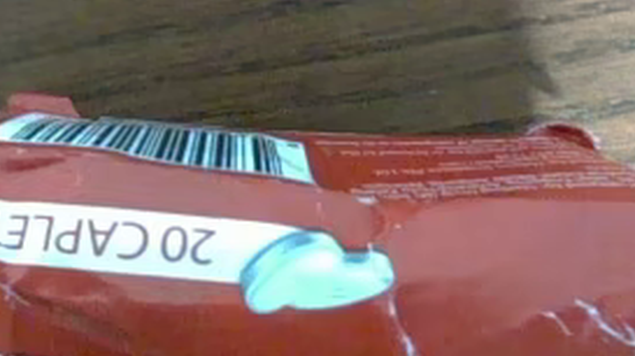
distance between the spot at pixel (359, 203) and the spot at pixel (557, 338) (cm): 2.0
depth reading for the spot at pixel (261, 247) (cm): 6.1
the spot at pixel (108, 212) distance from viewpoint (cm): 6.1
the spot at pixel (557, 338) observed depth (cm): 6.5
